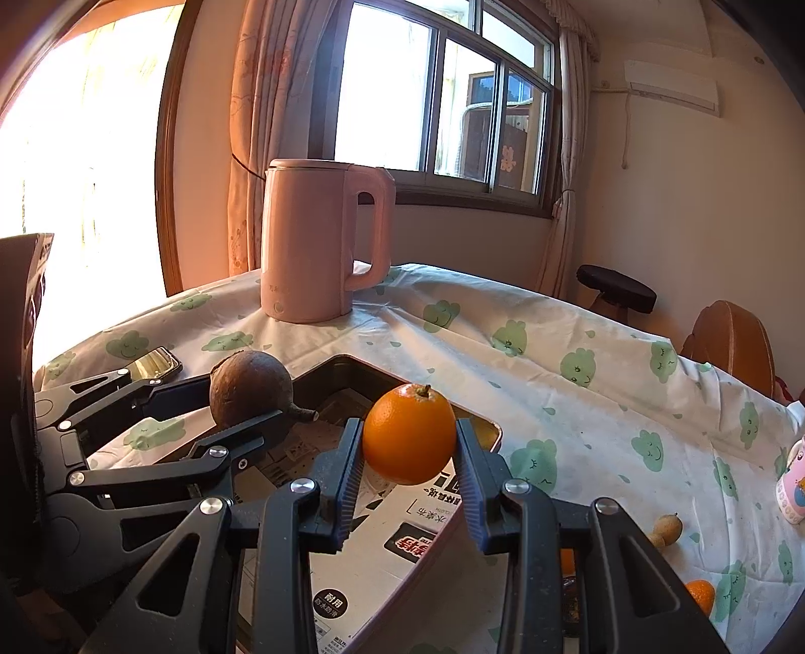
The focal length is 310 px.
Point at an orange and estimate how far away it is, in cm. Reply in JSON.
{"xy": [409, 427], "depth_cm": 10.0}
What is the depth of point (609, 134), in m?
1.58
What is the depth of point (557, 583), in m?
0.04
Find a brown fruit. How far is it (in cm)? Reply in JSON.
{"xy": [250, 385], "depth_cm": 13.3}
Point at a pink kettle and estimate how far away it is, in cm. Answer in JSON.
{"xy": [308, 280], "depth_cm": 37.7}
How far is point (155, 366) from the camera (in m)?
0.26
